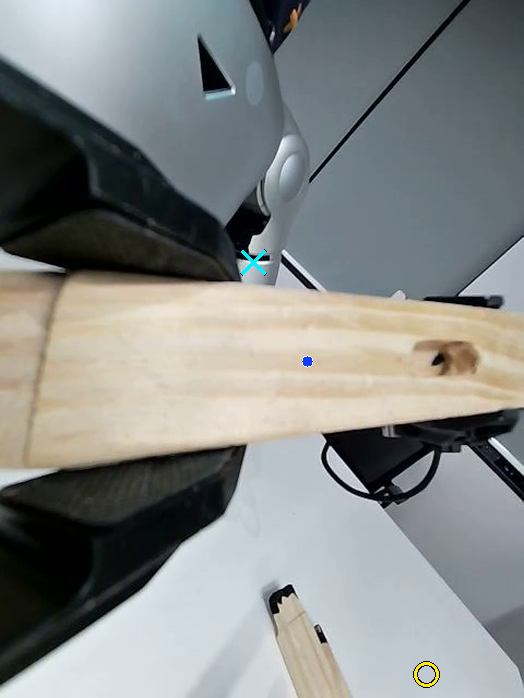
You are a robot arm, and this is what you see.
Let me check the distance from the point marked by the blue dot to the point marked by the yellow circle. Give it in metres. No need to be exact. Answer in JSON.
{"result_m": 0.56}

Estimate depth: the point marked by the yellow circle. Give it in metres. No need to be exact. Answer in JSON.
{"result_m": 0.41}

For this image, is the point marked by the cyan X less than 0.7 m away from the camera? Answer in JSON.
{"result": true}

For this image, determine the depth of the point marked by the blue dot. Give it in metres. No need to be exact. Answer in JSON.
{"result_m": 0.09}

